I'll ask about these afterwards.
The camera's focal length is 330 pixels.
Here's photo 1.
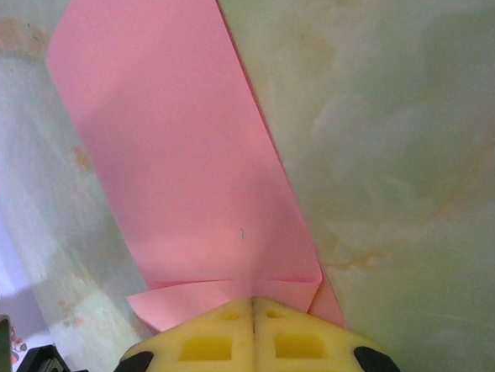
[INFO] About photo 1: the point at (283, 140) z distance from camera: 6.9 centimeters
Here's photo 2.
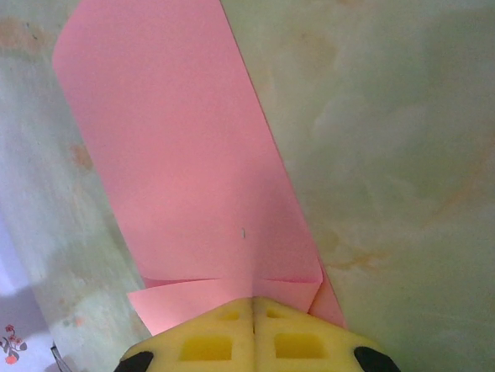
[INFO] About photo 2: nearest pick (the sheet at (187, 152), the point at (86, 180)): the sheet at (187, 152)
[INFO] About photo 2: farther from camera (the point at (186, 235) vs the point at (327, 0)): the point at (186, 235)
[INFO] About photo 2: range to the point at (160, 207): 11.8 centimeters
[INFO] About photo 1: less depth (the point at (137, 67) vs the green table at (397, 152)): the green table at (397, 152)
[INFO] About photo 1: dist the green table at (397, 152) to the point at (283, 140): 2.4 centimeters
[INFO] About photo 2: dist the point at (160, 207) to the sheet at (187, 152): 3.2 centimeters
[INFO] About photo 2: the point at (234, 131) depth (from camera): 7.9 centimeters
